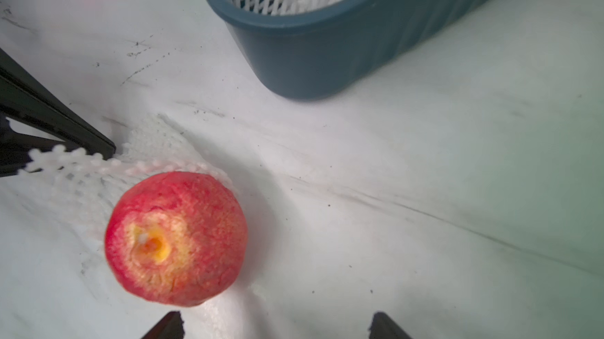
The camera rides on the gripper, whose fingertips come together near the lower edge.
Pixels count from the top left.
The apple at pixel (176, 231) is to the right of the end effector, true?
no
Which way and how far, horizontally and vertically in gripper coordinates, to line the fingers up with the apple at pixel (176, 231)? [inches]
1.6 in to the left / 1.4 in up
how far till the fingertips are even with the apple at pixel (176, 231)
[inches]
approx. 0.6 in
